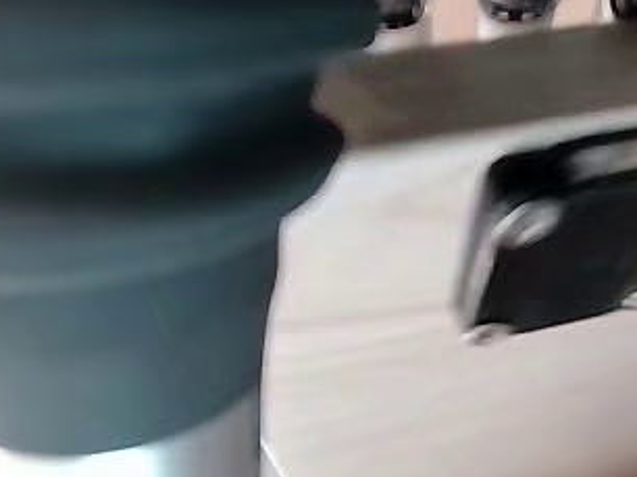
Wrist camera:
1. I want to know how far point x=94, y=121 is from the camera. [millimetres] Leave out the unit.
47
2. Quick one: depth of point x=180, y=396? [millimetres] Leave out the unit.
63
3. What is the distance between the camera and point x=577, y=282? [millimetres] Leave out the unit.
106
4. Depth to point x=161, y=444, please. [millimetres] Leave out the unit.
65
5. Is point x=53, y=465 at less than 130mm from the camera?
Yep.
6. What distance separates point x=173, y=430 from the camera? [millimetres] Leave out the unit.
65
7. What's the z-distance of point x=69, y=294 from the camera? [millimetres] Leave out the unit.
54
